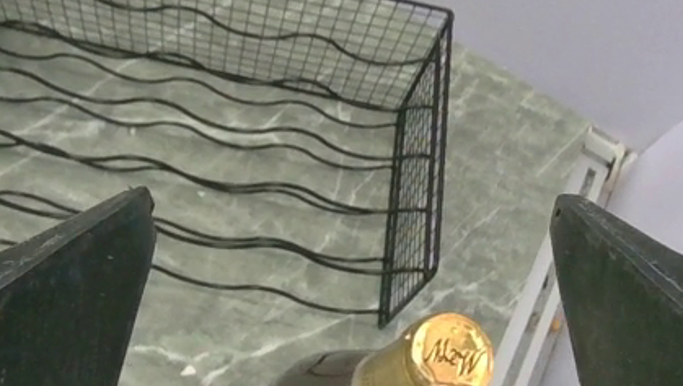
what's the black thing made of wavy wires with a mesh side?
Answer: a wire rack
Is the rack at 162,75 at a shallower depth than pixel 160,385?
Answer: no
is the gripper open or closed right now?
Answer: the gripper is open, with its two fingers wide apart.
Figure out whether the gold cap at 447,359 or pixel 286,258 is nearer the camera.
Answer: the gold cap at 447,359
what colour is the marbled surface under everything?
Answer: greyish green with pale veins
